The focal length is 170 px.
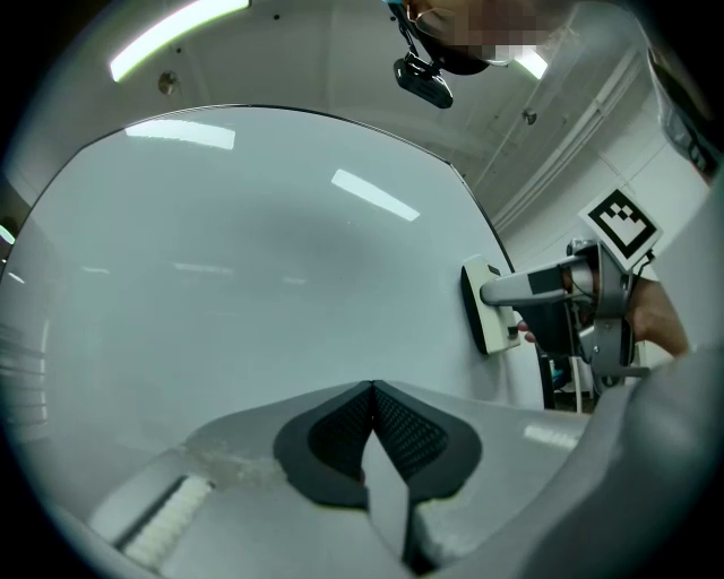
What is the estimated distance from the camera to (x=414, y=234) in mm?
212

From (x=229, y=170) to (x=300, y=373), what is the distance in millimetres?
249

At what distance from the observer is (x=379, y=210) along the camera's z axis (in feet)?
0.678

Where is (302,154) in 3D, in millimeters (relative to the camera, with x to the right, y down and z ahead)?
(-91, -204, 208)

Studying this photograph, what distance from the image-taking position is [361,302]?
14.8 centimetres

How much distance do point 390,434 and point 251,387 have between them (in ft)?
0.309

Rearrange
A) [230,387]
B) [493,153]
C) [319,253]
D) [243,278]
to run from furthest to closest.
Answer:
1. [493,153]
2. [319,253]
3. [243,278]
4. [230,387]

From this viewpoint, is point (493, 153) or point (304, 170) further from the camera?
point (493, 153)

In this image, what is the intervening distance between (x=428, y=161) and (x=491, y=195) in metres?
2.565

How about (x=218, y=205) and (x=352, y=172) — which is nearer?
(x=218, y=205)

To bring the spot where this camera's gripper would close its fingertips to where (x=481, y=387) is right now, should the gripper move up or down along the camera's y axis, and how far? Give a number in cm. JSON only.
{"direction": "down", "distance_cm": 5.8}

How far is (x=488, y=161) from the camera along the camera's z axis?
167.7 centimetres

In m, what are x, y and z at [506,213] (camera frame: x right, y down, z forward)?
(2.035, -1.101, 1.890)

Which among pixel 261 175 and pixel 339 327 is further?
pixel 261 175

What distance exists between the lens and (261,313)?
11.7cm

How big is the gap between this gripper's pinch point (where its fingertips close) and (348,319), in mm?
46

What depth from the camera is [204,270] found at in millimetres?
110

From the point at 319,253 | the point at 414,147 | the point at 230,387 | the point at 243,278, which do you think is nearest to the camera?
the point at 230,387

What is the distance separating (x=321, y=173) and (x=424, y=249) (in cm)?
17.1

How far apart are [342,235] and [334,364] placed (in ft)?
0.402

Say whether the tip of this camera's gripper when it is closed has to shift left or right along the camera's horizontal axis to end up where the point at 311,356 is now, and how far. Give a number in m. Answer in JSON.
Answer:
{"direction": "left", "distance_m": 0.046}

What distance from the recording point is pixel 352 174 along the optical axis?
0.731 feet

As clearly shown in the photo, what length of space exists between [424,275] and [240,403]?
0.206 metres

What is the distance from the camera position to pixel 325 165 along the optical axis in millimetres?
212

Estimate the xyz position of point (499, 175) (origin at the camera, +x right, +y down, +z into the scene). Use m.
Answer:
(1.876, -1.581, 1.715)

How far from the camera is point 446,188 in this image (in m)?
0.326

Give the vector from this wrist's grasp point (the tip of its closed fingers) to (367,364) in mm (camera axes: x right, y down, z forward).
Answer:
(-5, 6, 19)
